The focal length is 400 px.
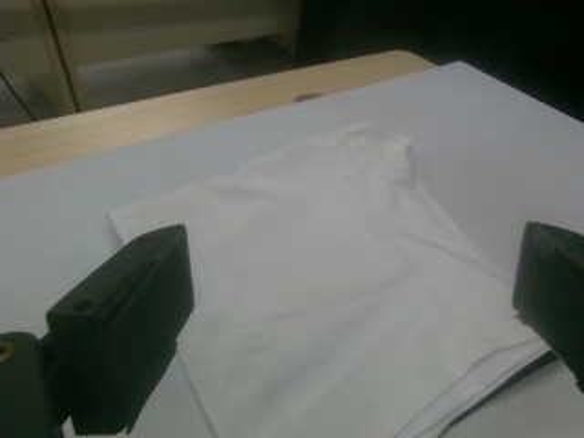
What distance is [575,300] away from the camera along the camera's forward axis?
0.073 m

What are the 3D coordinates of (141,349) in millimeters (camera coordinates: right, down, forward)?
(-28, 24, 75)

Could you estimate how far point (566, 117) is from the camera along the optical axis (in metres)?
0.458

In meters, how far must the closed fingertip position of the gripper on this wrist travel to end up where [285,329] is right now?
0.125

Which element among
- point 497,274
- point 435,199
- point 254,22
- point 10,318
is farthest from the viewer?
point 254,22

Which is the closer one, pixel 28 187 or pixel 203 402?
pixel 203 402

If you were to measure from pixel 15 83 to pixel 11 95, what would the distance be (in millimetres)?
51

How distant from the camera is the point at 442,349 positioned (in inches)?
8.74

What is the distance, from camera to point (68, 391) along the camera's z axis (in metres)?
0.067

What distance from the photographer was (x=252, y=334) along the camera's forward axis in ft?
0.718

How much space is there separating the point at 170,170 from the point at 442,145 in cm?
25.5

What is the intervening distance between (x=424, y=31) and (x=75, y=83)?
111.9cm

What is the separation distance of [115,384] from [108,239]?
0.689ft

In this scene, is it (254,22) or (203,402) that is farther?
(254,22)

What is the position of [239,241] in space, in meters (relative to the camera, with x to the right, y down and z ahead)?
(-0.034, 0.015, 0.266)

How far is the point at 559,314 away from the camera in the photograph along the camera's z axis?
0.077 meters

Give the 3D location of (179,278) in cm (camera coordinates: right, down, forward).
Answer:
(-2.5, 1.3, 9.0)

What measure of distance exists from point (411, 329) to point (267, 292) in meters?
0.088

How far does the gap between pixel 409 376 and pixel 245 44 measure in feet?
7.086

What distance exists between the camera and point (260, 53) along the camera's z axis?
2.038 metres

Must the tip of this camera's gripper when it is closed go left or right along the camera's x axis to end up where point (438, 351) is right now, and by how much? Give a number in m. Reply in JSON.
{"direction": "right", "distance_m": 0.068}

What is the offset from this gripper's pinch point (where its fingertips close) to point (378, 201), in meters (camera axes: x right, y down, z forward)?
(0.053, -0.021, 0.197)

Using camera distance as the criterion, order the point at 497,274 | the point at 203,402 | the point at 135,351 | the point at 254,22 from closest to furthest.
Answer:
1. the point at 135,351
2. the point at 203,402
3. the point at 497,274
4. the point at 254,22

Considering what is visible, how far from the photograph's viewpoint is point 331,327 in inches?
8.90

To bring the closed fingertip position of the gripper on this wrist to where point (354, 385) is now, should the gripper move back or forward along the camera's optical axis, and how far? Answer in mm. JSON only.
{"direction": "forward", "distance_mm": 90}

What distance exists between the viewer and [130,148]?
12.82 inches
